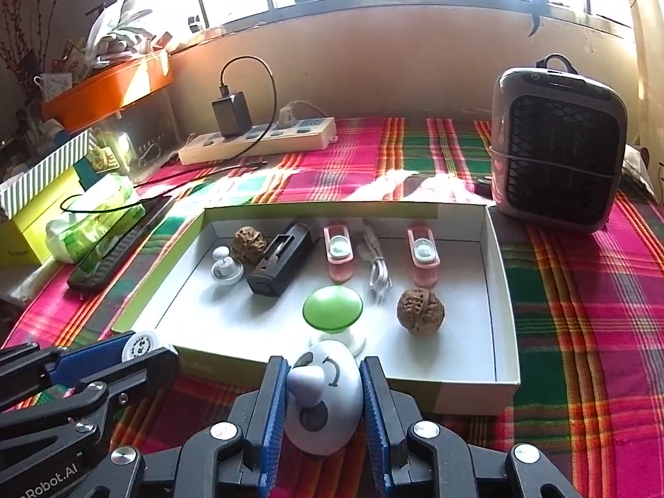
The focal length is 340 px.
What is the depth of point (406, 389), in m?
0.144
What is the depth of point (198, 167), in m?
0.483
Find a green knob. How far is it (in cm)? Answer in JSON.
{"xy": [334, 312], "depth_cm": 17.9}
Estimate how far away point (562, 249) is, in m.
0.223
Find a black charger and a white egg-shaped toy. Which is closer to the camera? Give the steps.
Black charger: at (282, 259), depth: about 23.8 cm
White egg-shaped toy: at (323, 402), depth: about 10.6 cm
Depths: 10.6 < 23.8
Answer: white egg-shaped toy
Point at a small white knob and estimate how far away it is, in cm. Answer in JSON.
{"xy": [227, 268], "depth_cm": 24.7}
